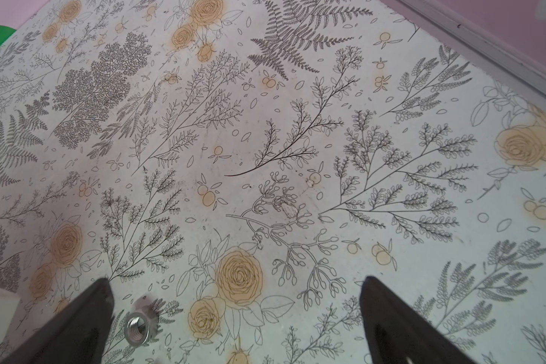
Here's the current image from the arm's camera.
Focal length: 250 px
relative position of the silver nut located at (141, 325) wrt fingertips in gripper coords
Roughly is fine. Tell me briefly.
About 0.08m to the left, 0.13m down and 0.07m forward.
